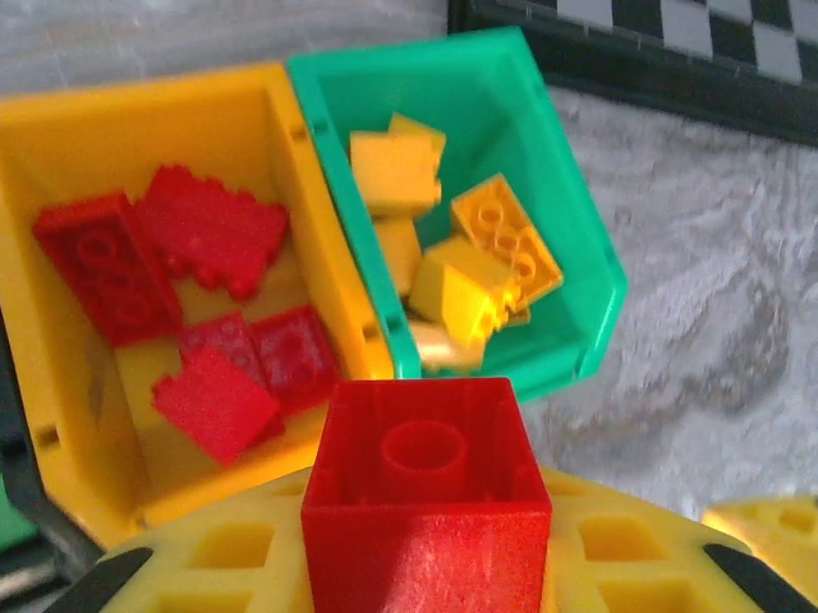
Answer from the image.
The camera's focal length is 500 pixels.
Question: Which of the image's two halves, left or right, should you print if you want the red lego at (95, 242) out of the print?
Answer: Right.

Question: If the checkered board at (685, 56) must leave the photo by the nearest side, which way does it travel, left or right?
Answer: Right.

